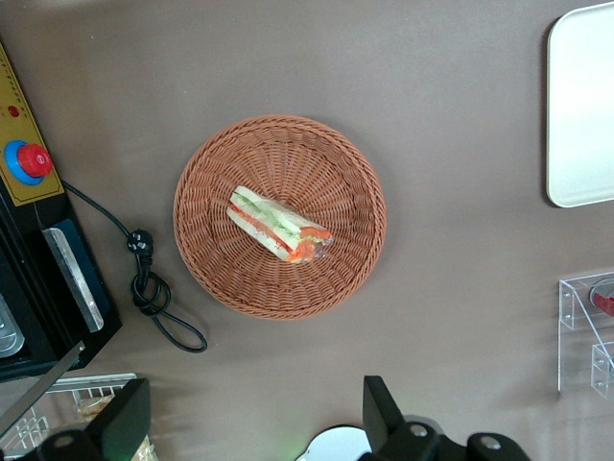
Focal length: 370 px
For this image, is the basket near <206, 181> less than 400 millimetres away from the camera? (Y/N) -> N
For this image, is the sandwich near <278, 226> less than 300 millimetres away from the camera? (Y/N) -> N
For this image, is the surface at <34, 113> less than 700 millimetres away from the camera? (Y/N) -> Y
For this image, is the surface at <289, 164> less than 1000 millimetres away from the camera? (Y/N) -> Y
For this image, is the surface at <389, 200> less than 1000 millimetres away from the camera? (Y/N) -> Y
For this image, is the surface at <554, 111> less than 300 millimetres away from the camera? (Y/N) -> N
